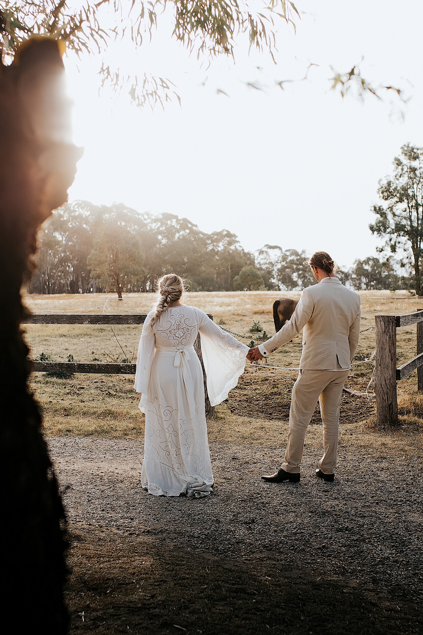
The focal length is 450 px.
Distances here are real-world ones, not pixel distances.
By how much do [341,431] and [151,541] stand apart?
148 inches

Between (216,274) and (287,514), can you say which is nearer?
(287,514)

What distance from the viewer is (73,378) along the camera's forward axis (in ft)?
33.5

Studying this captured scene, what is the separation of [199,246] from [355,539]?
54.7 m

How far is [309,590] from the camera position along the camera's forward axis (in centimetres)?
259

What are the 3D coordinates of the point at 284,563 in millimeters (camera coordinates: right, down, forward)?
(476, 1604, 2949)

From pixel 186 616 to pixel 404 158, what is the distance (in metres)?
41.6

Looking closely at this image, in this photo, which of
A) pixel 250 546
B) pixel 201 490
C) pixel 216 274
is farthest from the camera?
pixel 216 274

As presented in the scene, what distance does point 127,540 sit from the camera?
3270 millimetres

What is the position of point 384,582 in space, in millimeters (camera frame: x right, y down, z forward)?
(1050, 1605, 2744)

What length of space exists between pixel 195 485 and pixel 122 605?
199 cm

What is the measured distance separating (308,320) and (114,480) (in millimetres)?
2549

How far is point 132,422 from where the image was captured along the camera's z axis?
6.96m

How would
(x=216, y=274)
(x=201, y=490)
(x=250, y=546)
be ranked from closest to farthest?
(x=250, y=546)
(x=201, y=490)
(x=216, y=274)

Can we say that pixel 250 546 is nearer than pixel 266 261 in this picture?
Yes

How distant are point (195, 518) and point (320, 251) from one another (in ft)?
8.94

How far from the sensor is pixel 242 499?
4.11 m

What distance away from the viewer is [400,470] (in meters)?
4.74

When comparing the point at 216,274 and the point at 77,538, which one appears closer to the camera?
the point at 77,538

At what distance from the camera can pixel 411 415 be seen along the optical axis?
664 centimetres

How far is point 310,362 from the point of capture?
4336mm

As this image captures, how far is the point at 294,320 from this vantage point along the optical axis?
4.39 meters

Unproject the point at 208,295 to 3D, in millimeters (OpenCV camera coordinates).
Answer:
(-183, -1455, 30375)
